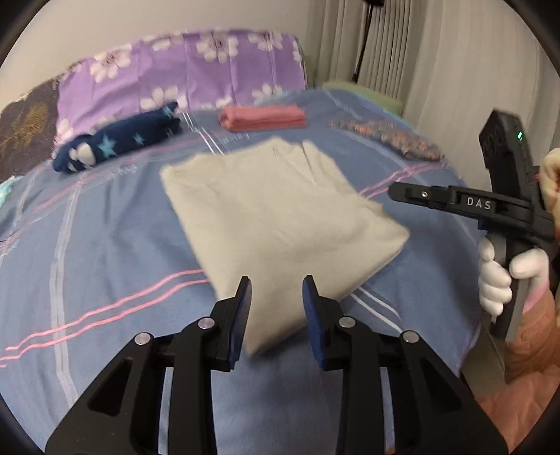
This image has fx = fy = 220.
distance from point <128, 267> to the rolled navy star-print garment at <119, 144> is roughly 0.346 m
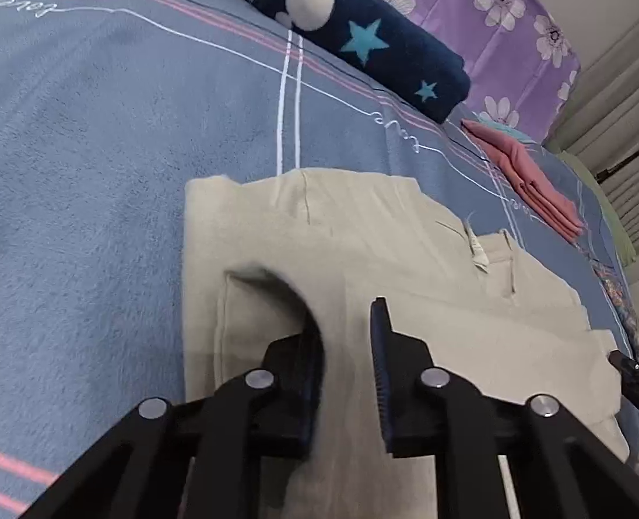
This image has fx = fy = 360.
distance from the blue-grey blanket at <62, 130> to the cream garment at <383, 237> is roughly 0.182 m
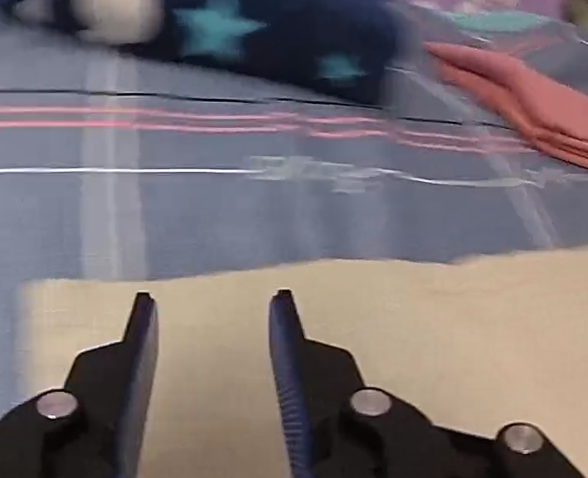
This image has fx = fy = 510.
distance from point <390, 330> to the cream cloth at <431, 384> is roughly 0.033 m
